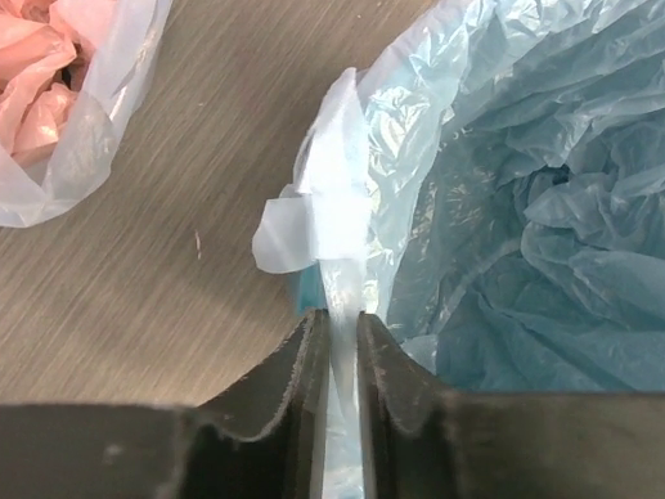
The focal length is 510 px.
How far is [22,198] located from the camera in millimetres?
214

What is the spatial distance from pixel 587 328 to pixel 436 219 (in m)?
0.126

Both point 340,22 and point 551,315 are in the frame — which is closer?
point 551,315

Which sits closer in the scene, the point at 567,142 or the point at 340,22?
the point at 567,142

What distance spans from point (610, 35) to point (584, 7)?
0.029 meters

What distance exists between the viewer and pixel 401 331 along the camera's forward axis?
393 mm

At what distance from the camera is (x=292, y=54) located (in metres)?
0.421

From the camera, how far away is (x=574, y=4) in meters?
0.168

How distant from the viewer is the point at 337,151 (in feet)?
0.475

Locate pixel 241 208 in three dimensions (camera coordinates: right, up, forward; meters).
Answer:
(-0.074, 0.033, 0.419)

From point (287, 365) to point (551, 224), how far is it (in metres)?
0.271

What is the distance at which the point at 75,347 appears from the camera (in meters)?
0.398

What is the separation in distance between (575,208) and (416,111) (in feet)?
0.589

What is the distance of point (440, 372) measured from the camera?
37.7cm

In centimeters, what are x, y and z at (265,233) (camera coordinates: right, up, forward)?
(-2.0, 0.5, 15.1)

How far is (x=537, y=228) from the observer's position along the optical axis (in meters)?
0.328

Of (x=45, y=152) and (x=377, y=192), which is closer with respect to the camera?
(x=377, y=192)

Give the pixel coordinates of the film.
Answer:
(336, 216)
